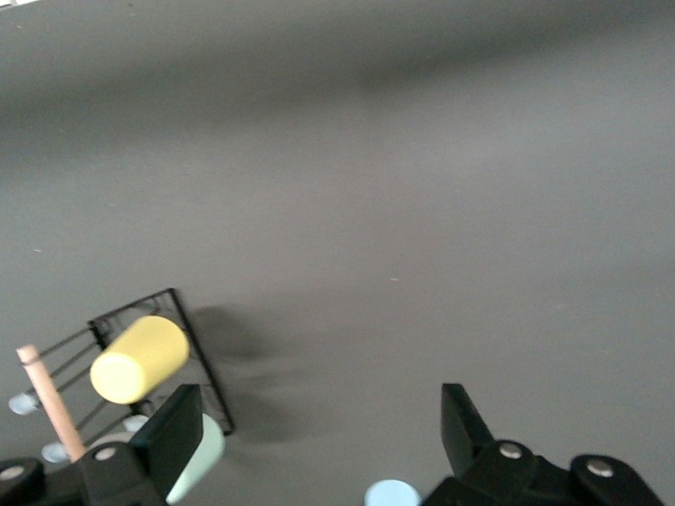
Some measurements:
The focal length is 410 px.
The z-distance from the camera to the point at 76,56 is 50.4 cm.
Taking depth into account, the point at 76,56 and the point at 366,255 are 44.0 cm apart.
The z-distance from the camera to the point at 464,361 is 54.5 cm.
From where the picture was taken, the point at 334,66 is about 48.7 cm away.
